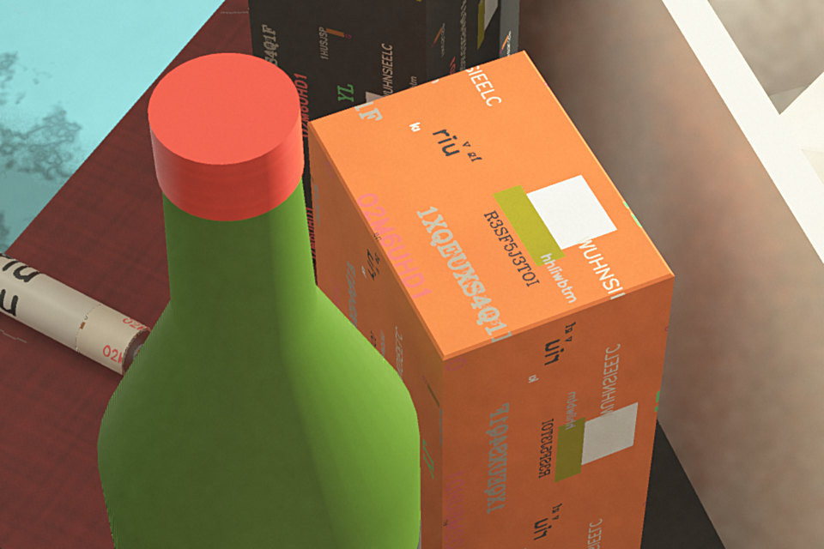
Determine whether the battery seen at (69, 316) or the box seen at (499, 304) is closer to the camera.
box
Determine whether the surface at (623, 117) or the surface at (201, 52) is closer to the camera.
surface at (623, 117)
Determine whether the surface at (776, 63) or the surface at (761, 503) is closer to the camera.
surface at (761, 503)
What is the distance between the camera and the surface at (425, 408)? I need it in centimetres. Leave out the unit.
62.7
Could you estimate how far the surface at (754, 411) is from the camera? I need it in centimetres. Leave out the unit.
68.6
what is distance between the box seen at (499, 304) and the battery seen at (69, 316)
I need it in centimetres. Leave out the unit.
23.4
